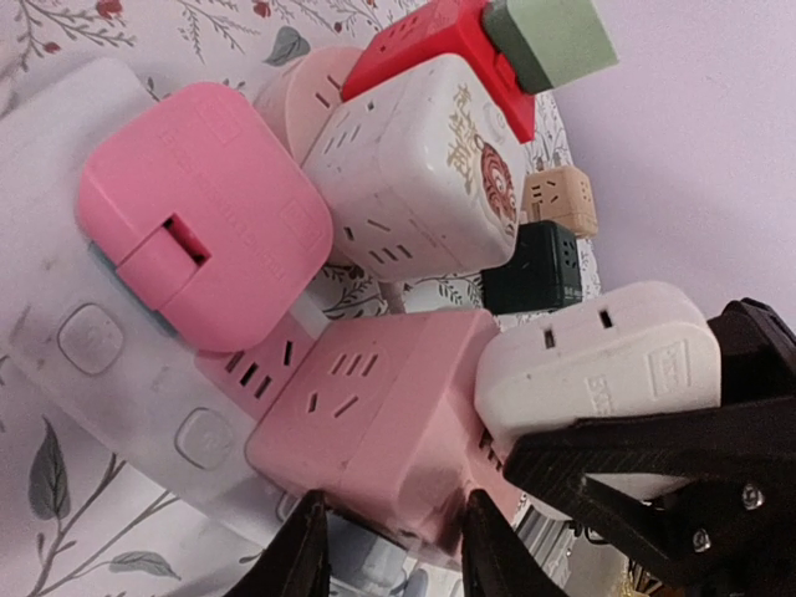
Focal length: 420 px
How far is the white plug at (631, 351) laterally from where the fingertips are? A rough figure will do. right by 2 in
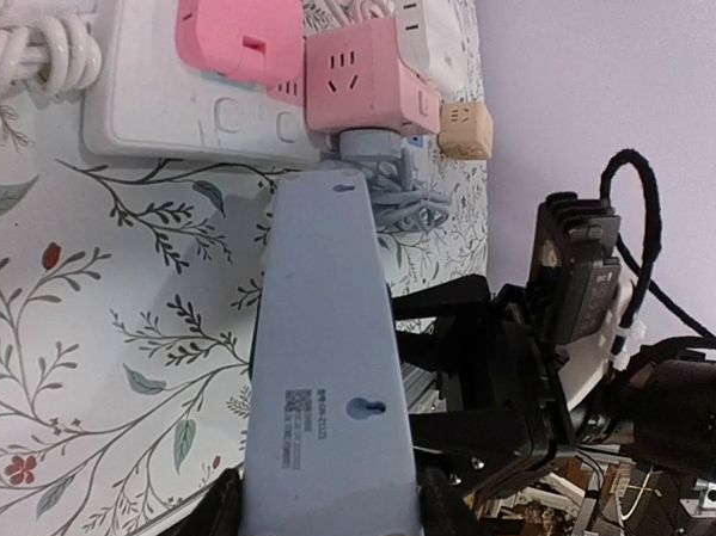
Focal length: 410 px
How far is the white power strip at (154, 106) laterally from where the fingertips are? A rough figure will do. left by 3 in
